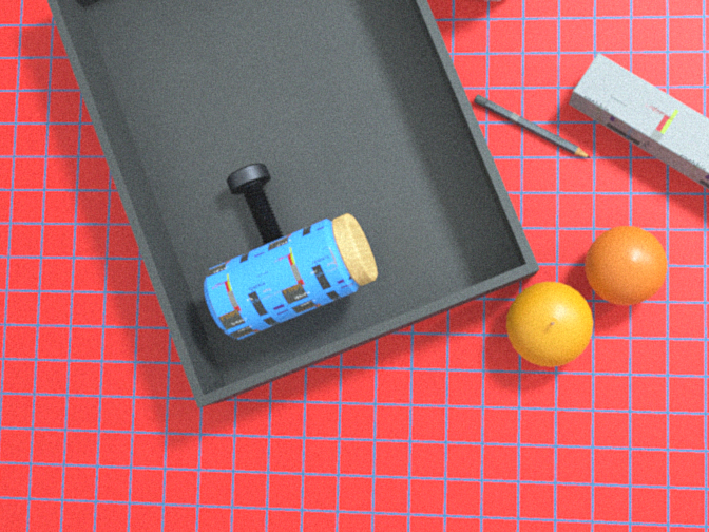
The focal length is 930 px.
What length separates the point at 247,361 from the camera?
83.6cm

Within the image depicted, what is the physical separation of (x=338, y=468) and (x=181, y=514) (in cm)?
14.7

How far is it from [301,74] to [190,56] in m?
0.11

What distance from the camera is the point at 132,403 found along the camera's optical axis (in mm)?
851

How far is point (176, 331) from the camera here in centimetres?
77.3

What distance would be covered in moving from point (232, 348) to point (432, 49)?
0.32m

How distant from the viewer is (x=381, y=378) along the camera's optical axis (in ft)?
2.70

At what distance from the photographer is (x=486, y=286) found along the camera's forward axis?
741 mm

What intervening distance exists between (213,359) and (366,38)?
321 mm

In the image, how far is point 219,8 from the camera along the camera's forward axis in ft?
2.84

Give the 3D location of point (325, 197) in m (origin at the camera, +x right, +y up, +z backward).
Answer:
(-0.026, 0.061, -0.838)

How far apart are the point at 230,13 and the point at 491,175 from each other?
0.985 feet

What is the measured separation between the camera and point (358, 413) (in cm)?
82.2

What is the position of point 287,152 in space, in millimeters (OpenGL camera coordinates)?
(-61, 103, -846)

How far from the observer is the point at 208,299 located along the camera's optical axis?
0.76 meters

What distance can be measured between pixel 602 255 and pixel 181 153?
389 millimetres

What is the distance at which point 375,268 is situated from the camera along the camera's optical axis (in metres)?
0.77

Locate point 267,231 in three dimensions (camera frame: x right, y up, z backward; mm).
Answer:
(-76, 30, -817)
